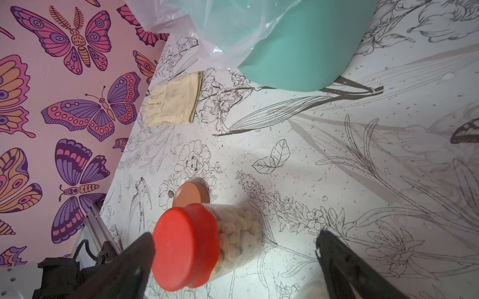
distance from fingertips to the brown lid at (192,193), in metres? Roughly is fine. around 0.24 m
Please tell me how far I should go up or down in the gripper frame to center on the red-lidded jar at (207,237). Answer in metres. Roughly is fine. 0.05 m down
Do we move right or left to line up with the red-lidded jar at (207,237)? left
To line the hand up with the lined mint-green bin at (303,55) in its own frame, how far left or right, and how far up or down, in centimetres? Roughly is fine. 7 cm right, then 9 cm up
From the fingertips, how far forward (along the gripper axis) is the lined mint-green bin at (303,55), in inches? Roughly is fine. around 6 in
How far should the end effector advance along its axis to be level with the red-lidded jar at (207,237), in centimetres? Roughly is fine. around 4 cm
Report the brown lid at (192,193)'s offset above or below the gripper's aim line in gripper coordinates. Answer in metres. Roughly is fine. 0.13 m down
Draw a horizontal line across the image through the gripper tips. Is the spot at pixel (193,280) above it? no
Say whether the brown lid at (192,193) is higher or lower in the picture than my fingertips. higher
